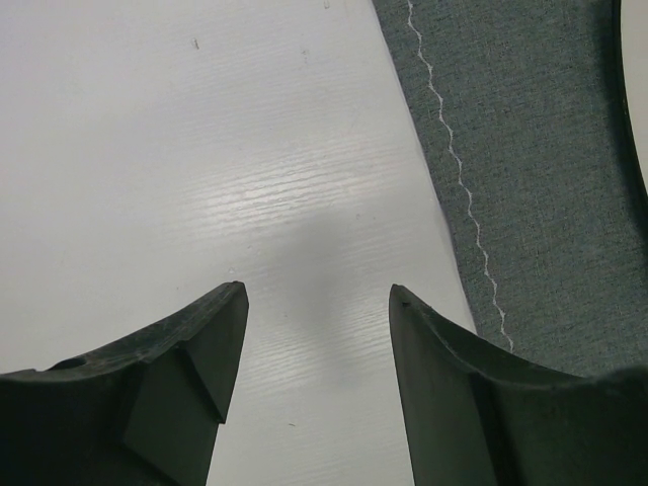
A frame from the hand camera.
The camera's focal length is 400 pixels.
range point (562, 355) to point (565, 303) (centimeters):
4.0
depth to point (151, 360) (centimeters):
7.5
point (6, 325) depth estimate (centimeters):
27.7
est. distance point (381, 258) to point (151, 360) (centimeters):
21.8
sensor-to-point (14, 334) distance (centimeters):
27.8
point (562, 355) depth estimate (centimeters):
29.1
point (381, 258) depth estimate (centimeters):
28.1
